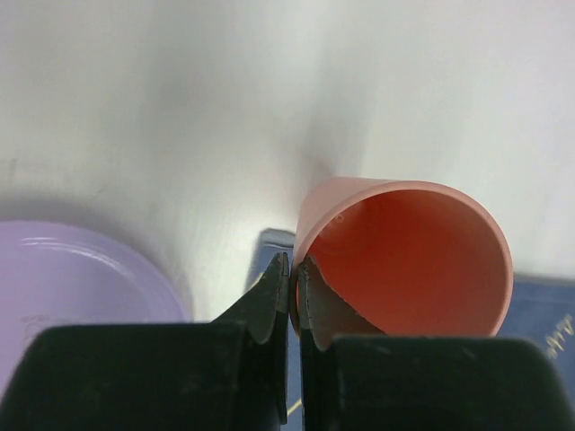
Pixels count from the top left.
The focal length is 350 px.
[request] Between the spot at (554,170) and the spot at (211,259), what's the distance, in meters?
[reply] 0.342 metres
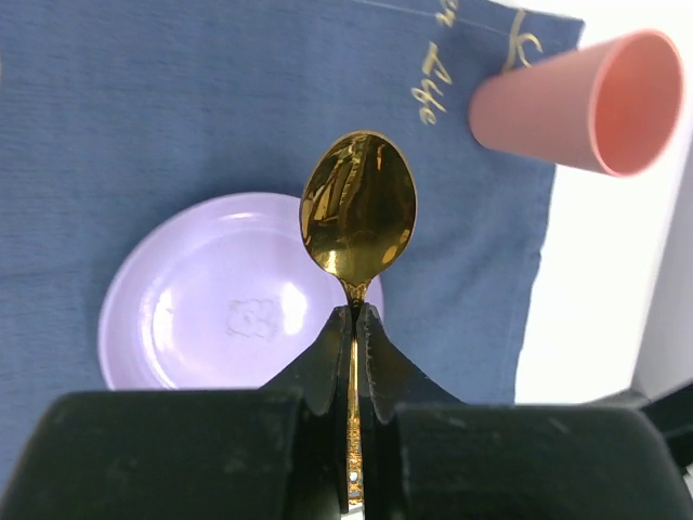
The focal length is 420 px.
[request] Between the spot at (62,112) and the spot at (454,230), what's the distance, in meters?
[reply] 0.299 metres
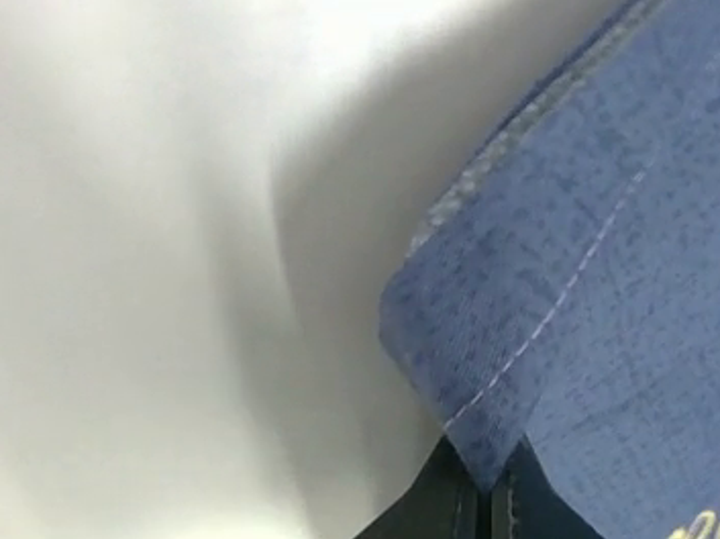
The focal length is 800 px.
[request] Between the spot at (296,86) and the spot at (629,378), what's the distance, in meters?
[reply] 0.083 metres
